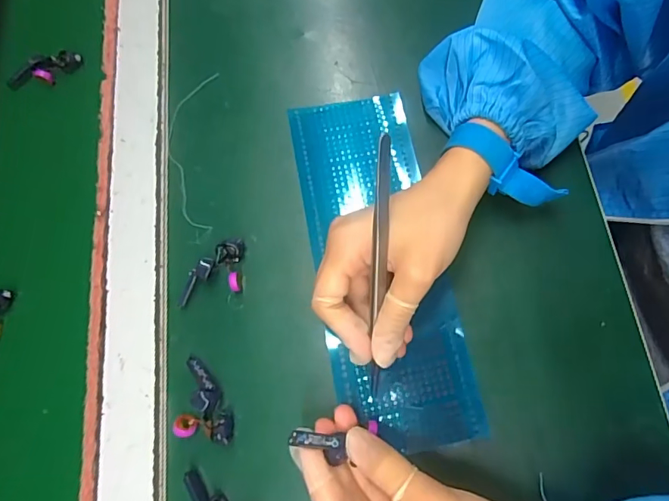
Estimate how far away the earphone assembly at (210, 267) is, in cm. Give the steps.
Edge pixels: (243, 240), (181, 307)
Physical size parallel to the image plane ≈ 5.9 cm
Apparent size = √((243 − 181)² + (307 − 240)²) = 91 px
Focal length ≈ 470 px
Depth = focal length × physical size / apparent size = 470 × 5.9 / 91 = 30.5 cm
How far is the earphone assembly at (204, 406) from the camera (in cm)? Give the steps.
Edge pixels: (192, 355), (192, 437)
Physical size parallel to the image plane ≈ 4.8 cm
Apparent size = 437 − 355 = 82 px
Depth = focal length × physical size / apparent size = 470 × 4.8 / 82 = 27.5 cm
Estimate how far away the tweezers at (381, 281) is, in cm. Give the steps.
Edge pixels: (384, 133), (374, 396)
Physical size parallel to the image plane ≈ 14.7 cm
Apparent size = √((384 − 374)² + (396 − 133)²) = 263 px
Depth = focal length × physical size / apparent size = 470 × 14.7 / 263 = 26.3 cm
